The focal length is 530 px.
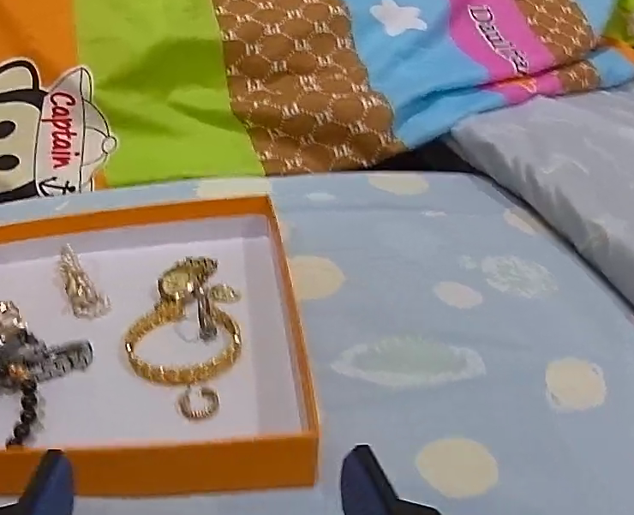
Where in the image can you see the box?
[84,472]

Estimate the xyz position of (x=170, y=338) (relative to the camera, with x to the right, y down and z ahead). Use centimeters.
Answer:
(-7.6, 4.2, 26.7)

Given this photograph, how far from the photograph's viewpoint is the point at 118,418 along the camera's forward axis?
21.7cm

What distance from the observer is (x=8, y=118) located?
45.8 centimetres

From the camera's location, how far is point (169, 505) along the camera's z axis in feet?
0.589

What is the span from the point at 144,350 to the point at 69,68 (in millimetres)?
366

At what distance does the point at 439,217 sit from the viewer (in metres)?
0.394

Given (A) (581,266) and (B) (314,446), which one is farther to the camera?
(A) (581,266)

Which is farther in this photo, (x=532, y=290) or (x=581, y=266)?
(x=581, y=266)

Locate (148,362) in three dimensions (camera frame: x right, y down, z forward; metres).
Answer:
(-0.083, 0.052, 0.251)

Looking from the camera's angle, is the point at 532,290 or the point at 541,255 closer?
the point at 532,290

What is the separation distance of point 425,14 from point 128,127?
36.3 cm

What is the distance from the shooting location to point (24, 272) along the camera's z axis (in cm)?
32.3

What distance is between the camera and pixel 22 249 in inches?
13.03

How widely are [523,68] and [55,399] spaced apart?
581mm

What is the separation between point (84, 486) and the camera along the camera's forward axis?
17.3 cm

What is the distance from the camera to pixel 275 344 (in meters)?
0.263

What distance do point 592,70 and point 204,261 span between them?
618 mm
